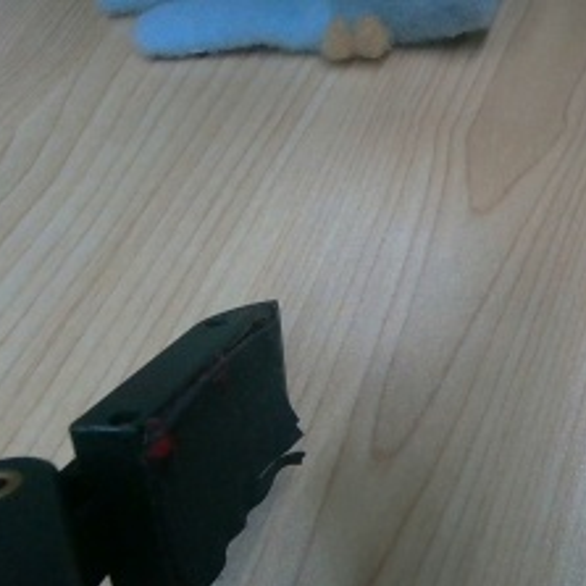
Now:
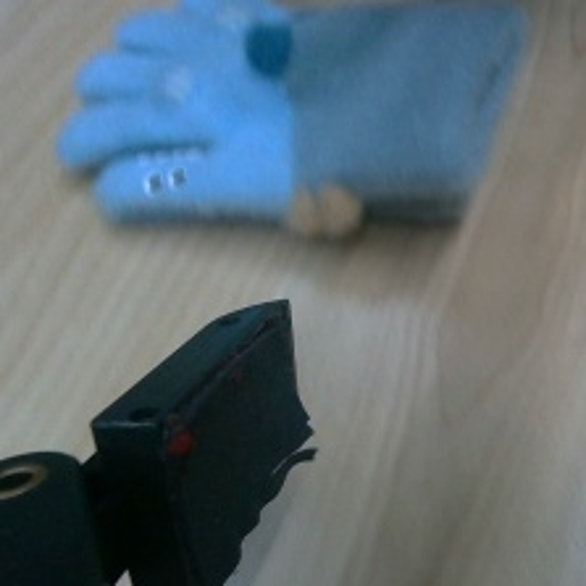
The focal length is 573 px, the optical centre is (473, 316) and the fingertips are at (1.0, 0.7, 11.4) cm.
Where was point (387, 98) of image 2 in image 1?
out of view
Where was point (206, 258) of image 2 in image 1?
[240, 81]
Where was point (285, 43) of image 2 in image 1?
out of view
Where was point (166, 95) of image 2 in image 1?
out of view
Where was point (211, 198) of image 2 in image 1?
[245, 25]
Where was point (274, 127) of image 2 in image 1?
out of view
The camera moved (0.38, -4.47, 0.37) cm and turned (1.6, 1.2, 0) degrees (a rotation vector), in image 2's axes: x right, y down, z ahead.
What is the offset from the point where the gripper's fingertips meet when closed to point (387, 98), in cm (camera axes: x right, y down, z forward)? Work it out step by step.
Same point in image 1: out of view, so can't triangulate
Estimated depth ≈ 14.1 cm
Right of the camera = (x - centre x) · depth / focal length = (387 - 473) · 14.1 / 573 = -2.1 cm
Down from the camera = (y - centre y) · depth / focal length = (98 - 316) · 14.1 / 573 = -5.4 cm
Offset = (right, down, depth) - fingertips = (-2.1, -5.4, 14.1) - (1.0, 0.7, 11.4) = (-3.1, -6.1, 2.7) cm
Is that point where the fingertips would close? no
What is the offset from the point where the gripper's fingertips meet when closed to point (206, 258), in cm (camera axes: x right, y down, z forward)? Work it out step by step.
Same point in image 1: (240, 81)
Lens distortion: small
With the camera's turn undone = (240, 81) rotated by (-1.6, -1.2, 0) degrees = (229, 98)
Shift in y = 98 - 258 = -160 px
Pixels from centre = 98 - 316 = -218 px
Depth = (focal length · move down - pixels from centre · move ahead) / shift = (573 · (-4.47) - (-218) · 0.37) / (-160) = (-2561.31 - (-80.66)) / (-160) = -2480.65 / (-160) = 15.5 cm
Right of the camera = (x - centre x) · depth / focal length = (206 - 473) · 15.5 / 573 = -7.2 cm
Down from the camera = (y - centre y) · depth / focal length = (258 - 316) · 15.5 / 573 = -1.6 cm
Offset = (right, down, depth) - fingertips = (-7.2, -1.6, 15.5) - (1.0, 0.7, 11.4) = (-8.2, -2.3, 4.1) cm
Is that point where the fingertips would close? no
